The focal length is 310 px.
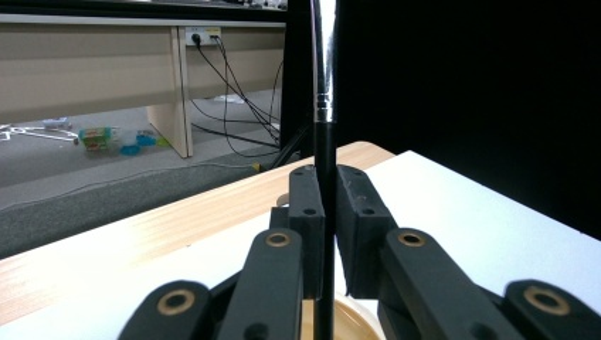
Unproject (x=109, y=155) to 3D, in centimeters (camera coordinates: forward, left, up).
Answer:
(166.3, 103.7, 8.3)

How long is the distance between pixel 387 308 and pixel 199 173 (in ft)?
5.33

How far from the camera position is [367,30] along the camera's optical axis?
99.0 cm

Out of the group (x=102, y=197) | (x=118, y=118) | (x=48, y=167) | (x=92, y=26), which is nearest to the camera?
(x=92, y=26)

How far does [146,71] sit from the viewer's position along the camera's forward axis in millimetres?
1355

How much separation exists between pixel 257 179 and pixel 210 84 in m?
1.26

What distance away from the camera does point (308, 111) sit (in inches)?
51.93

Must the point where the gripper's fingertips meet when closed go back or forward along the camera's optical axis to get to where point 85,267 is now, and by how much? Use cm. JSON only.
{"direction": "forward", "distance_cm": 17.8}

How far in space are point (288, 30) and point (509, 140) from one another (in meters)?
0.86

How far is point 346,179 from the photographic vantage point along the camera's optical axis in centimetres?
9.6

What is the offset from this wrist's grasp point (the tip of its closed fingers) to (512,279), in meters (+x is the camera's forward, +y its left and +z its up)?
(0.201, -0.209, -0.105)

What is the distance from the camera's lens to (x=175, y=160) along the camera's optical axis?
1677 mm

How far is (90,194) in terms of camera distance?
4.503 feet

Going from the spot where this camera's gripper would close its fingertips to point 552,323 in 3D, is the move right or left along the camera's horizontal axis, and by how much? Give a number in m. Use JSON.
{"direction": "right", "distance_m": 0.032}

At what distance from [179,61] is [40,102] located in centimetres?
55.7

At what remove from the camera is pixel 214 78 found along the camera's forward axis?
1.55 m

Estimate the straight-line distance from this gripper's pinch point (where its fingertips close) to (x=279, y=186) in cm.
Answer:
33.3

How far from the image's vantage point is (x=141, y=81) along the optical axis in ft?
4.47

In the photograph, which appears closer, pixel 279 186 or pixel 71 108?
pixel 279 186

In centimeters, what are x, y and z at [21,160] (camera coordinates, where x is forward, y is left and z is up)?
(154.2, 140.8, 4.9)

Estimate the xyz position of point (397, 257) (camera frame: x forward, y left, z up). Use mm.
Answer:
(65, -21, -18)

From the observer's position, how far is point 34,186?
1385 millimetres

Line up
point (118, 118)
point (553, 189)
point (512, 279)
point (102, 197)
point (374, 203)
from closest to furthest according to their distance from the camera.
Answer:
1. point (374, 203)
2. point (512, 279)
3. point (553, 189)
4. point (102, 197)
5. point (118, 118)

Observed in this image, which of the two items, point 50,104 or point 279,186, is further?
point 50,104

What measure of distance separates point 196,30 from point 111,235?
1.27 metres

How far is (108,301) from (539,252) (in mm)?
437

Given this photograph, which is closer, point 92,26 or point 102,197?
point 92,26
